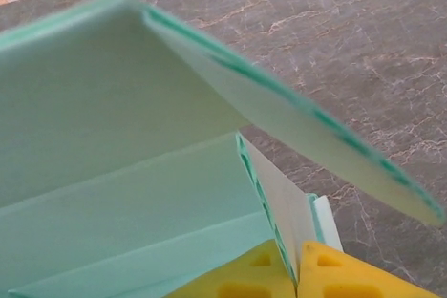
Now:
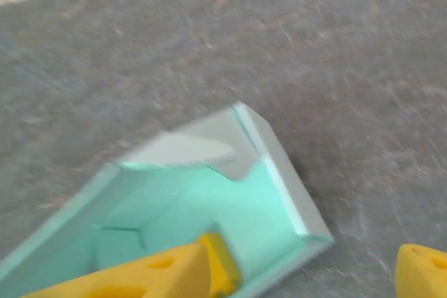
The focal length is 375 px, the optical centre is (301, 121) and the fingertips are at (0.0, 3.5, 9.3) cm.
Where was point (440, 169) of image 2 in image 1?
out of view
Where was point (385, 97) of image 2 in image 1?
[365, 75]
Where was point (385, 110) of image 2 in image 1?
[367, 87]
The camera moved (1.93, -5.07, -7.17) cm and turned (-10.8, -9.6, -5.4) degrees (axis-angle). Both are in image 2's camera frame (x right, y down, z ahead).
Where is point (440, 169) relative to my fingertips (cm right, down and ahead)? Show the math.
Same point in image 1: out of view, so can't triangulate
Estimated depth ≈ 26.0 cm
Right of the camera = (x − centre x) × depth / focal length = (440 − 301) × 26.0 / 375 = 9.6 cm
Down from the camera = (y − centre y) × depth / focal length = (169 − 121) × 26.0 / 375 = 3.3 cm
Offset = (right, down, depth) − fingertips = (9.6, 3.3, 26.0) − (0.0, 3.5, 9.3) = (9.6, -0.2, 16.7) cm
If I closed now, would that point be between the fingertips? no
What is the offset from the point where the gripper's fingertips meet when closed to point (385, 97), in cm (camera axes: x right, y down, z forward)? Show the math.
Same point in image 1: (365, 75)
Lens distortion: small
Corrected for the turn = (365, 75) rotated by (10.8, 9.6, 5.4) degrees = (445, 7)
Shift in y = 7 − 97 = -90 px
Pixels from centre = 7 − 121 = -114 px
Depth = (focal length × move down − pixels from centre × move ahead) / shift = (375 × (-5.07) − (-114) × (-7.17)) / (-90) = (-1901.25 − 817.38) / (-90) = -2718.63 / (-90) = 30.2 cm
Right of the camera = (x − centre x) × depth / focal length = (385 − 301) × 30.2 / 375 = 6.8 cm
Down from the camera = (y − centre y) × depth / focal length = (97 − 121) × 30.2 / 375 = -1.9 cm
Offset = (right, down, depth) − fingertips = (6.8, -1.9, 30.2) − (0.0, 3.5, 9.3) = (6.8, -5.4, 20.9) cm
If I closed now, would that point be between the fingertips? no
